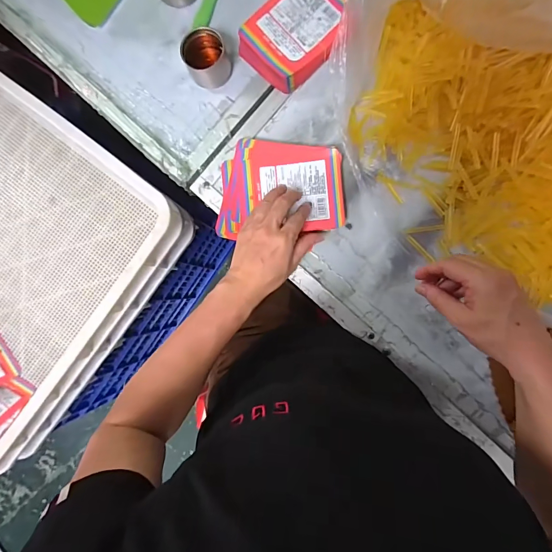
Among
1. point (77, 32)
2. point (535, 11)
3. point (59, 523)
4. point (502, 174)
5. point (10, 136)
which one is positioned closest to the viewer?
point (59, 523)

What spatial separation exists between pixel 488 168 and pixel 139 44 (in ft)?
1.778

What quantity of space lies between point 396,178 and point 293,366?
308 millimetres

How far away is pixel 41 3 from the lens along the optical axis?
55.3cm

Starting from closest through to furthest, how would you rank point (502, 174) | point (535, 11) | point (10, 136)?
point (535, 11)
point (502, 174)
point (10, 136)

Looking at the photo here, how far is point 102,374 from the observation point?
2.859 feet

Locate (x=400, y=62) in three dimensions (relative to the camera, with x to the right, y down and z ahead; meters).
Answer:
(0.166, -0.286, 0.465)

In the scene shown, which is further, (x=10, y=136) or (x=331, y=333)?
(x=10, y=136)

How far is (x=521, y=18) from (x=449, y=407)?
464mm

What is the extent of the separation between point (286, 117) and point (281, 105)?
0.020 metres

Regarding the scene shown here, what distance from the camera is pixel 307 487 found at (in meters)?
0.457

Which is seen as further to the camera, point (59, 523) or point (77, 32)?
point (77, 32)

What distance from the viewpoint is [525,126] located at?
449 millimetres

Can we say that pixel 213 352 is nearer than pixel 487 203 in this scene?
Yes

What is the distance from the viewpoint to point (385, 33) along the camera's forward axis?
481mm

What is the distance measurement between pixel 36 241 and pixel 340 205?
564 mm

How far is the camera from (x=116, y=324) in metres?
0.658

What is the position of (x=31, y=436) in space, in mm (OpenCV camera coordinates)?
(-463, 305, 658)

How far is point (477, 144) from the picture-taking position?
1.514ft

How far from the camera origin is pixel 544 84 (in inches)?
17.06

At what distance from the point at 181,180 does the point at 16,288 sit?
39.6 centimetres

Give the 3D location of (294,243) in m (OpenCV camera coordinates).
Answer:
(0.023, -0.041, 0.436)

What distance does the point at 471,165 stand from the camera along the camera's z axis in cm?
46.8
